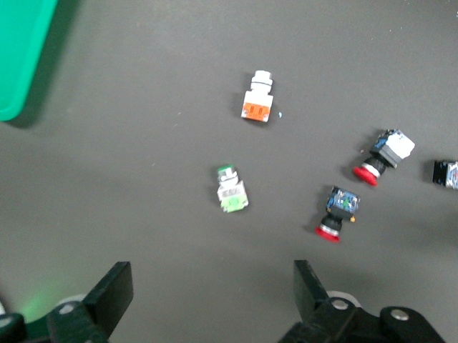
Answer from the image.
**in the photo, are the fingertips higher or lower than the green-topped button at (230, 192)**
Lower.

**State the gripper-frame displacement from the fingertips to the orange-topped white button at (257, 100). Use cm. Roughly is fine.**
Right: 5cm, up: 14cm, forward: 21cm.

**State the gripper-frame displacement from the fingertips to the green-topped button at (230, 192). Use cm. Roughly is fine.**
Right: 1cm, up: 2cm, forward: 23cm.

